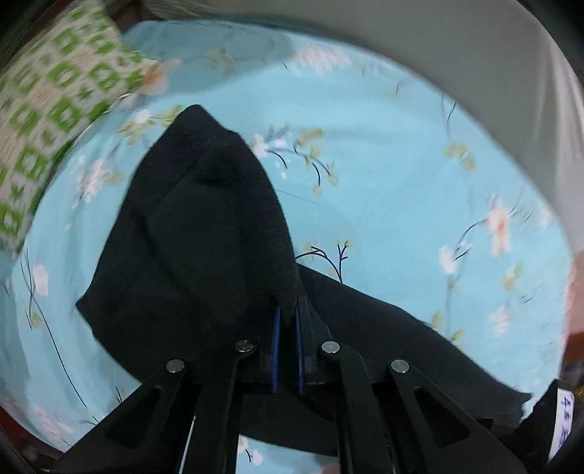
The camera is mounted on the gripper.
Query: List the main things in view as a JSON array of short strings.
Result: ["dark piece of clothing or cloth", "light blue flowered fabric", "green and white patterned fabric", "dark gripper fingers"]
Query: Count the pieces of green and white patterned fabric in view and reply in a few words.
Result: one piece
Query: Is the surface at (x=327, y=139) at a shallower depth than the surface at (x=135, y=374)? Yes or no?
Result: no
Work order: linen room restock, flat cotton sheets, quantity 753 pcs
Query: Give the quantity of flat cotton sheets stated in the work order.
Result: 753 pcs
Query: Which is the far one, the light blue flowered sheet at (x=383, y=204) or the point at (x=190, y=233)?
Result: It's the light blue flowered sheet.
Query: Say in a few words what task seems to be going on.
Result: handling a dark garment or cloth
Query: 130mm — is the surface at (x=349, y=184) closer than that to the camera? Yes or no?
Result: no
Query: What's the camera depth reading for the surface at (x=263, y=93)?
Result: About 211mm from the camera.
